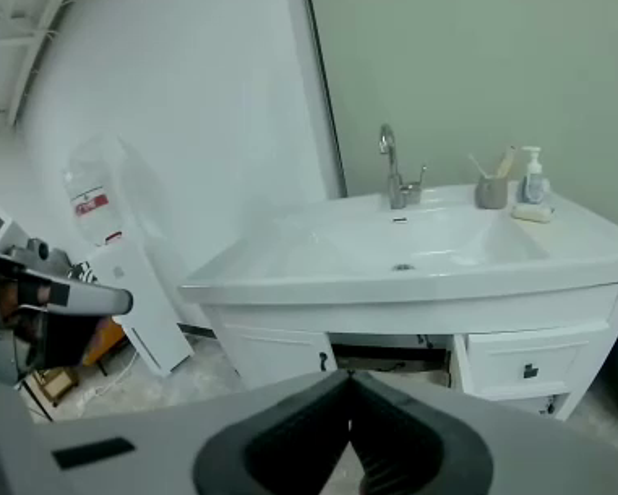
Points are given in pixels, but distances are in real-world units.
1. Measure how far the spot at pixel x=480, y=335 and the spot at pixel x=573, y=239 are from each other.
about 28 centimetres
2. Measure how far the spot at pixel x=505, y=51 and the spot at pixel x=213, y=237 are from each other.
about 146 centimetres
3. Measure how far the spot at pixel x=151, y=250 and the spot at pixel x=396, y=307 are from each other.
about 162 centimetres
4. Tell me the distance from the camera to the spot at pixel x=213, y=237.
about 122 centimetres
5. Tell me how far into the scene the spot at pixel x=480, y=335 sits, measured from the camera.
about 36 centimetres
